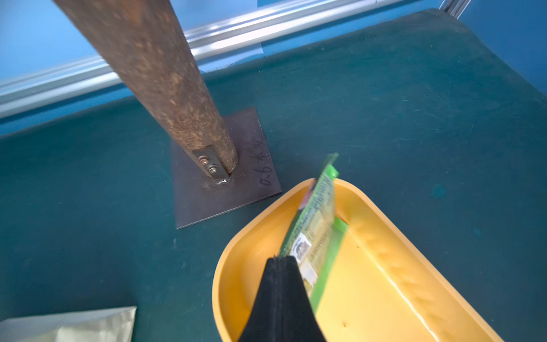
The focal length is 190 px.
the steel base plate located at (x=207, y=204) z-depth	0.260 meters.
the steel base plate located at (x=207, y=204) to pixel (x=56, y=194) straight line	0.239 meters.
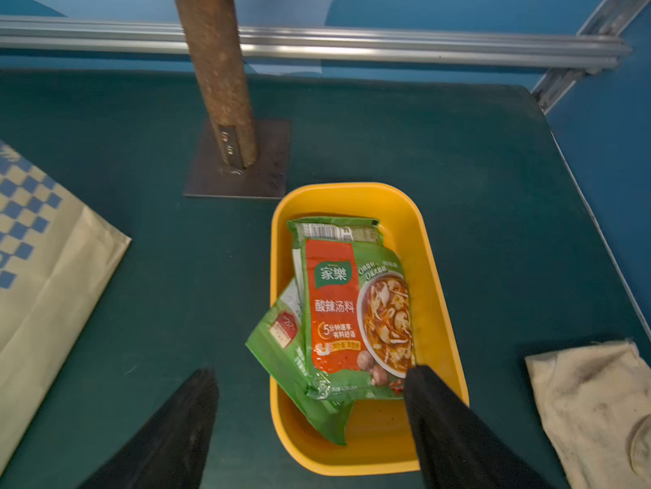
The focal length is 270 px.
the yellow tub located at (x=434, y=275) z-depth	0.284 meters.
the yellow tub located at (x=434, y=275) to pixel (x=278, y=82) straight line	0.416 meters.
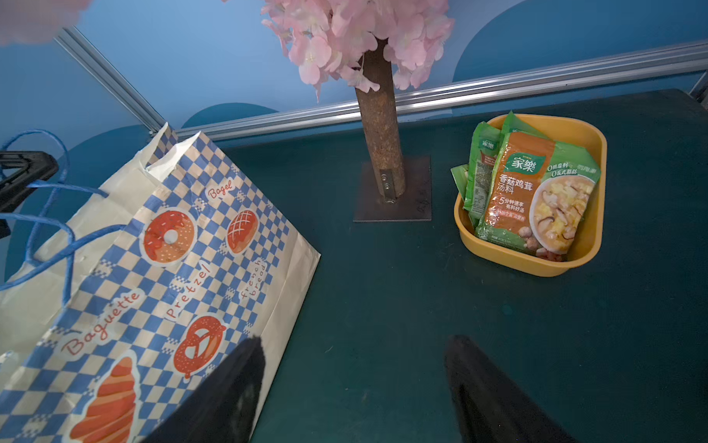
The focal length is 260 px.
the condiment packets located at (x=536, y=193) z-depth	0.348 meters.
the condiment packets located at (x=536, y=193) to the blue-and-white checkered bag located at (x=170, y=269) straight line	0.434 meters.
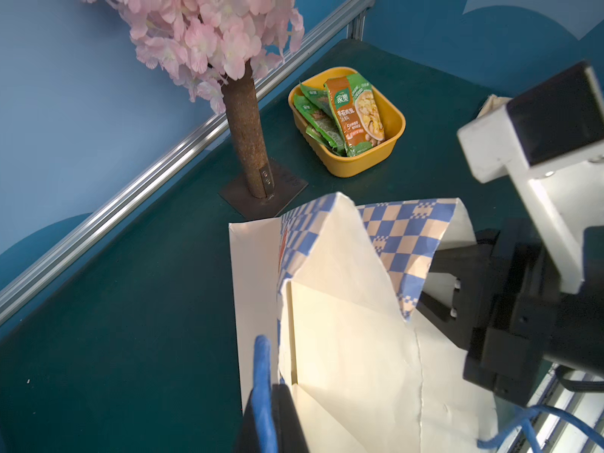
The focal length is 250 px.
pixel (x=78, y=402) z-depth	0.377 meters.
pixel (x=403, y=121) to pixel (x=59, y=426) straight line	0.766 meters.
